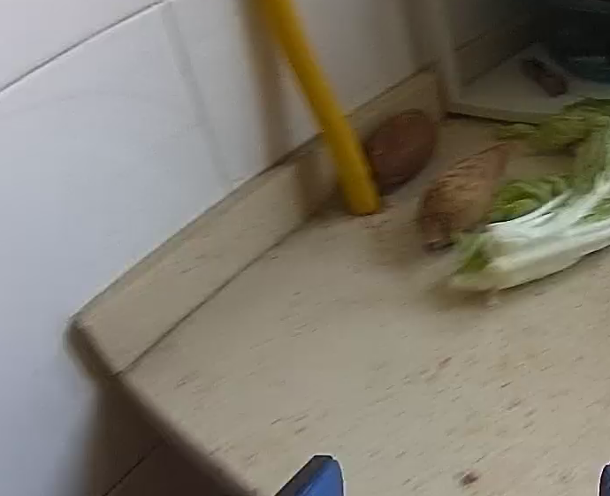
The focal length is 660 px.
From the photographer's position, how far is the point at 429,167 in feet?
1.468

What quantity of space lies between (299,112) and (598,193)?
196 mm

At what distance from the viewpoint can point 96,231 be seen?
35.7 centimetres

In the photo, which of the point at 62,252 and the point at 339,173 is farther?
the point at 339,173

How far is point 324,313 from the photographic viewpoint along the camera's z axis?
0.360 m

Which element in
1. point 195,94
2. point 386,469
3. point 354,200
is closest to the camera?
point 386,469

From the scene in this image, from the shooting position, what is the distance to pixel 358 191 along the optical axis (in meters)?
0.415

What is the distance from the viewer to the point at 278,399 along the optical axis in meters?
0.320

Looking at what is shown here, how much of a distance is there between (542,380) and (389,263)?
12.5cm

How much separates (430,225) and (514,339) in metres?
0.085

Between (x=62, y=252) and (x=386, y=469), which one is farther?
(x=62, y=252)

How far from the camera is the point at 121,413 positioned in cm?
39.6

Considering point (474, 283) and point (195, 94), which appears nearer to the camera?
point (474, 283)

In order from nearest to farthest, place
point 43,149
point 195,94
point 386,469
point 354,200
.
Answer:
point 386,469 < point 43,149 < point 195,94 < point 354,200

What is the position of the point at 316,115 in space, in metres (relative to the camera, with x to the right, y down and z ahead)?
(0.005, -0.080, 0.400)

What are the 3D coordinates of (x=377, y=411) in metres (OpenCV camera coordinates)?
(0.032, 0.074, 0.295)

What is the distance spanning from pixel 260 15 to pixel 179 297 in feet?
0.563

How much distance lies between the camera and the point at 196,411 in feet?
1.083

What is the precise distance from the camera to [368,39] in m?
0.446

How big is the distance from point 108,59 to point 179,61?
0.147 feet

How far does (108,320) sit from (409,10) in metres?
0.297

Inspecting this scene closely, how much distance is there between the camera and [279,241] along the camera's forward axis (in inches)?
16.82

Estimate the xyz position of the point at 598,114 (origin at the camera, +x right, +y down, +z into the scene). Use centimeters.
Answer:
(18.6, -9.1, 39.7)
